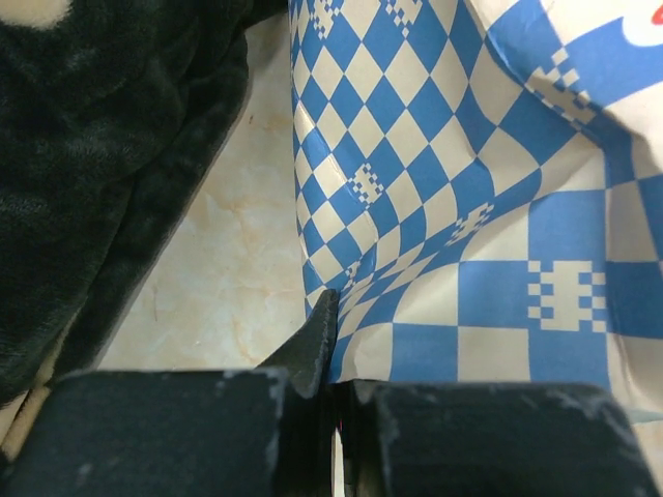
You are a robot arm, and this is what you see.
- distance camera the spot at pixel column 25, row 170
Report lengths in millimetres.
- 143 millimetres
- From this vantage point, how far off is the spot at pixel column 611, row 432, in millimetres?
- 31 millimetres
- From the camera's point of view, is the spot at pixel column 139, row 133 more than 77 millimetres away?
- Yes
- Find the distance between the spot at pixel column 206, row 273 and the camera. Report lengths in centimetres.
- 23.0 centimetres
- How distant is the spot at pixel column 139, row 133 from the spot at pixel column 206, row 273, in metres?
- 0.082 metres
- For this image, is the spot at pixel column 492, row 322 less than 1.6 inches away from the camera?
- No
